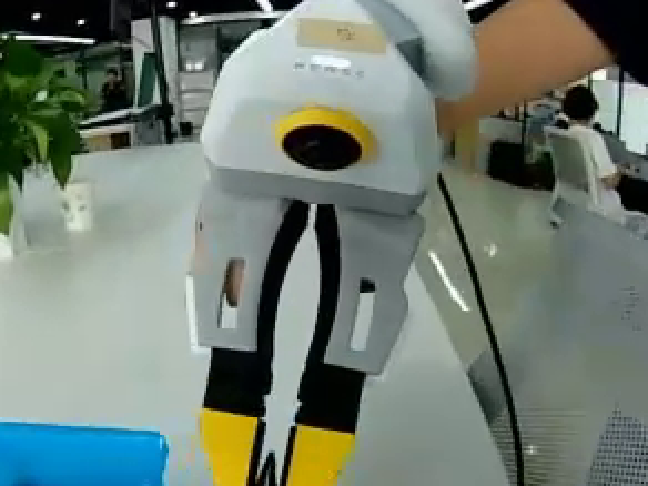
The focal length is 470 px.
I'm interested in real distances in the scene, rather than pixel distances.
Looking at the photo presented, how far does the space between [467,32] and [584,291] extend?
0.239 m

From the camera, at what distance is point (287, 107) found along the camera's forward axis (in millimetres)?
123

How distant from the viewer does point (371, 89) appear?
120 mm

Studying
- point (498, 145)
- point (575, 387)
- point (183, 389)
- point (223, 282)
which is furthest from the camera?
point (498, 145)

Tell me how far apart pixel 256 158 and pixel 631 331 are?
25.9cm

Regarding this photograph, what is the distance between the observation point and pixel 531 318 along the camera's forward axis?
33.8 centimetres

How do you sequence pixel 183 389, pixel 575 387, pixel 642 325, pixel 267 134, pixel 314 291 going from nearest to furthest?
pixel 267 134 → pixel 642 325 → pixel 575 387 → pixel 183 389 → pixel 314 291

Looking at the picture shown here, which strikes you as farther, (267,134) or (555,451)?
(555,451)

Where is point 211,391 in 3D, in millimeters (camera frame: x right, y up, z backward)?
(-38, -50, -150)

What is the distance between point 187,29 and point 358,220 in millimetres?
6075

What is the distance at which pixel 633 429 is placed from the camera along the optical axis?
220 mm

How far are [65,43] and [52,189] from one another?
4878 mm

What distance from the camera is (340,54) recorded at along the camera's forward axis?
120 millimetres

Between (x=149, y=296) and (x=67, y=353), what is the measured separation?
0.124m

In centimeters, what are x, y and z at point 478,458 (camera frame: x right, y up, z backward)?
(10.6, -13.2, -27.1)

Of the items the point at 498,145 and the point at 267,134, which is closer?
the point at 267,134

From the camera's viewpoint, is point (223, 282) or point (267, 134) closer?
point (267, 134)

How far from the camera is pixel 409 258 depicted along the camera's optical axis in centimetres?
17.2

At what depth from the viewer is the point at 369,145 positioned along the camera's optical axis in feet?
0.429

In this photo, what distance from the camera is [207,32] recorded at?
538.3cm

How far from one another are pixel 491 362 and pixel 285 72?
12.37 inches

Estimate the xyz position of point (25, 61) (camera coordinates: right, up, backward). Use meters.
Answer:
(-0.395, 0.285, -0.532)

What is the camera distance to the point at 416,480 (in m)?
0.252
